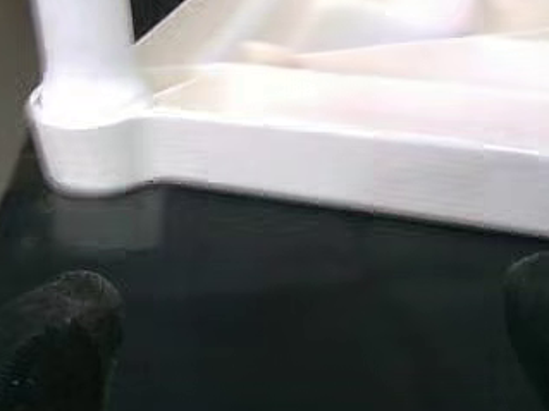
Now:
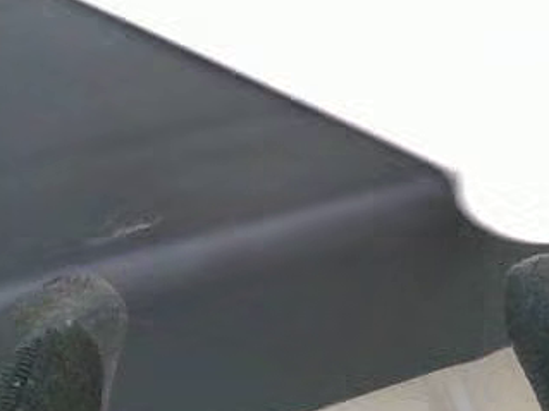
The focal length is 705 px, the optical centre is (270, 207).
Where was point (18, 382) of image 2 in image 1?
on the gripper
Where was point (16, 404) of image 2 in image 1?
on the gripper
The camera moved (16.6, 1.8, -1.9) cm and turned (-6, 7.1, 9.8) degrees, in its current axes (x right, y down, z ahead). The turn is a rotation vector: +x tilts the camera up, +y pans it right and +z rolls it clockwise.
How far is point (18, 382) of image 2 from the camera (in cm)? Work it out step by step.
Same point in image 1: it moves with the camera, so can't triangulate
Depth ~ 7.0 cm
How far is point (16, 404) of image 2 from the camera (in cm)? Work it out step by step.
Same point in image 1: it moves with the camera, so can't triangulate
Depth ~ 6.8 cm
